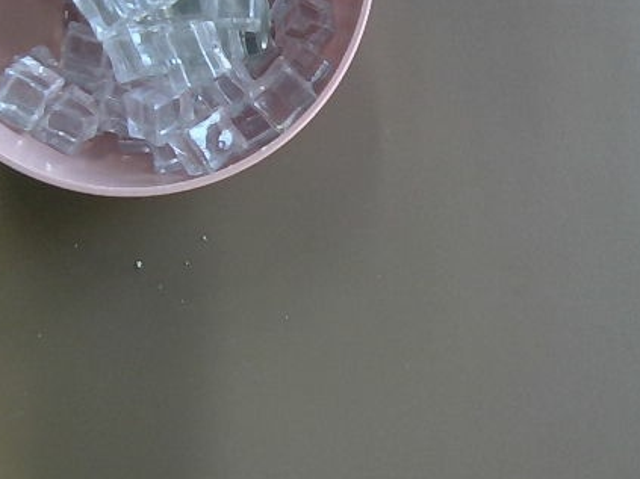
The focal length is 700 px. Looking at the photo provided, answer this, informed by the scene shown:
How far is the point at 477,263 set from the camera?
1.242 feet

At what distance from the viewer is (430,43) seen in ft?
1.236

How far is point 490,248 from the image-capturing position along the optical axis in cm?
37.8

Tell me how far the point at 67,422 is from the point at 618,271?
308mm

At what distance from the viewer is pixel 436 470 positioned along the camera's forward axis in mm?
381

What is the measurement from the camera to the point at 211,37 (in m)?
0.294

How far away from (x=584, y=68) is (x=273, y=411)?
0.832ft

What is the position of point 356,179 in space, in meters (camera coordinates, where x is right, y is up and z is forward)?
(0.020, 0.033, 0.380)

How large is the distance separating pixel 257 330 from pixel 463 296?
113 mm

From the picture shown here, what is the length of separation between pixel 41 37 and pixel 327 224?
0.175m

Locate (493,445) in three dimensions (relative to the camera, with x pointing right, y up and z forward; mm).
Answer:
(94, -111, 380)

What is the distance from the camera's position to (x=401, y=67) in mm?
377

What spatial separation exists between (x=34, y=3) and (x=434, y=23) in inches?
8.21

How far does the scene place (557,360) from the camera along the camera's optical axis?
0.378 m

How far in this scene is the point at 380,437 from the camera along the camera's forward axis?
0.382 m

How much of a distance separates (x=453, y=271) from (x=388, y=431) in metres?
0.093

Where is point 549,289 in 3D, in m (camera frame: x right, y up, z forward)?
(0.126, -0.027, 0.377)

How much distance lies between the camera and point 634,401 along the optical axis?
14.84 inches
